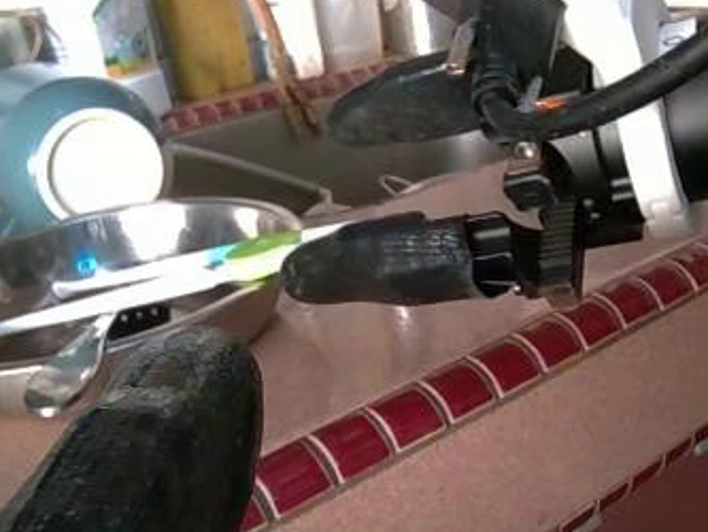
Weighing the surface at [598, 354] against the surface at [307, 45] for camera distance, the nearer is the surface at [598, 354].
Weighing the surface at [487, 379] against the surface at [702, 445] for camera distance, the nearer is the surface at [487, 379].
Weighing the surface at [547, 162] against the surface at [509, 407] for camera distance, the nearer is the surface at [547, 162].
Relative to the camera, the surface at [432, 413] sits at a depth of 9.8 inches.
